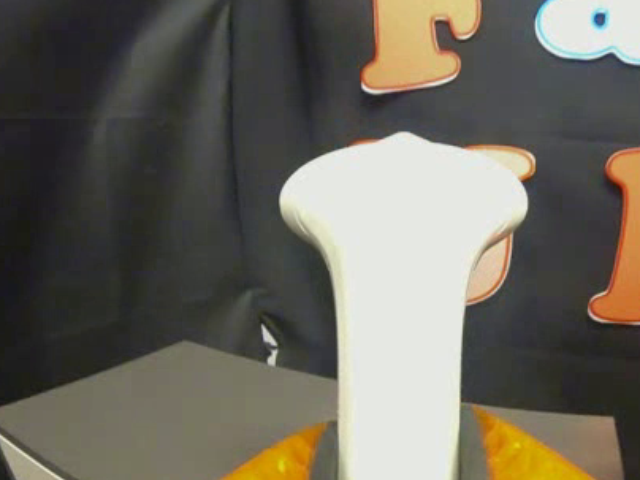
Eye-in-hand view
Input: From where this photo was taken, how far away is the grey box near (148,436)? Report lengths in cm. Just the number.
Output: 42.1
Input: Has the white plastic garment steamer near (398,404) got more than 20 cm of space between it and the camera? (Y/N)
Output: N
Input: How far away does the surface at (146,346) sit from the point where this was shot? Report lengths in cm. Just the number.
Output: 93.9
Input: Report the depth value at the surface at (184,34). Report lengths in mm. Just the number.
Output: 991
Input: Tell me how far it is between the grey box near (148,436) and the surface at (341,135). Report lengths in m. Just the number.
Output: 0.773
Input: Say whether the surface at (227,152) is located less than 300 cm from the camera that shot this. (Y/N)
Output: Y
